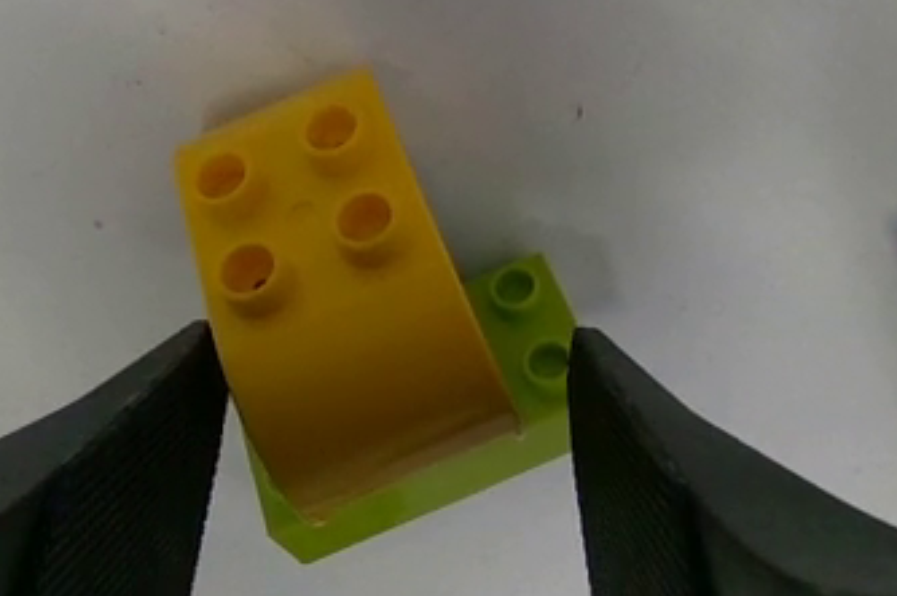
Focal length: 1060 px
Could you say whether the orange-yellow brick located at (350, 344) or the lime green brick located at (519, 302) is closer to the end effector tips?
orange-yellow brick
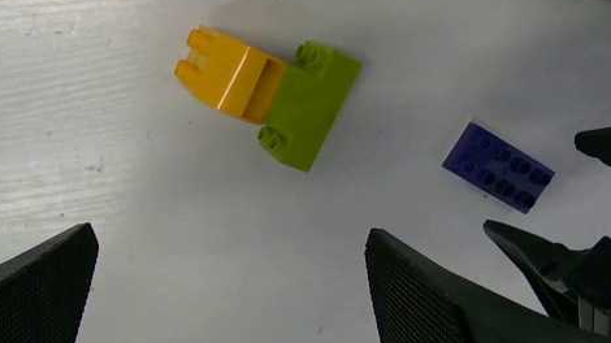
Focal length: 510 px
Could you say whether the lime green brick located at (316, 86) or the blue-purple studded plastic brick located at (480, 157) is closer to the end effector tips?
lime green brick
